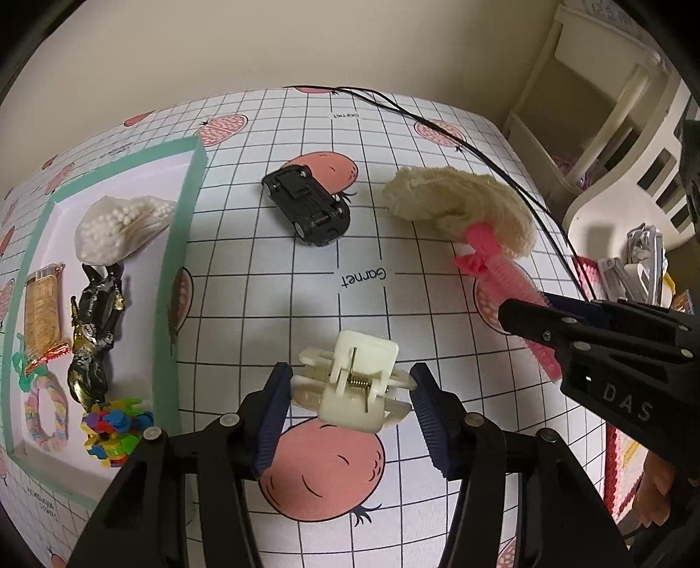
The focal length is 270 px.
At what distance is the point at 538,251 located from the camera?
0.712 ft

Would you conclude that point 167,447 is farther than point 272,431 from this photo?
No

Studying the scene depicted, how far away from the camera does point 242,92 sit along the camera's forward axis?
0.862 feet

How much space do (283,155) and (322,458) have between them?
23.7 cm

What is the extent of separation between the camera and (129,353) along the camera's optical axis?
12.8cm

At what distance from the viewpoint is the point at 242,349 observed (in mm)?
145

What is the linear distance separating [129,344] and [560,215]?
0.461 meters

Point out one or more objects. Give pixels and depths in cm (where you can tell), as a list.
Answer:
- teal-rimmed tray [175, 244]: 15.0 cm
- white shelf [612, 114]
- black toy car [306, 205]: 16.2 cm

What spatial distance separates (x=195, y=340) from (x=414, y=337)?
0.444 feet

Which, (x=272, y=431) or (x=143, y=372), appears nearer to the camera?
(x=272, y=431)

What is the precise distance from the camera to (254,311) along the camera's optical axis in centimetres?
15.5

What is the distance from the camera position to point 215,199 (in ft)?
0.606

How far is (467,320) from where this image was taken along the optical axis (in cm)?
17.3

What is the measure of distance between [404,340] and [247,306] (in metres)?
0.099

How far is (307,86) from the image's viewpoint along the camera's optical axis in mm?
282

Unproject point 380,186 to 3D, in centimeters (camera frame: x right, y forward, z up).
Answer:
(2.8, 21.1, 9.3)

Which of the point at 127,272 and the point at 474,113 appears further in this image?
the point at 474,113

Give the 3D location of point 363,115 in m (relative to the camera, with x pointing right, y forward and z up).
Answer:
(0.019, 0.261, 0.213)
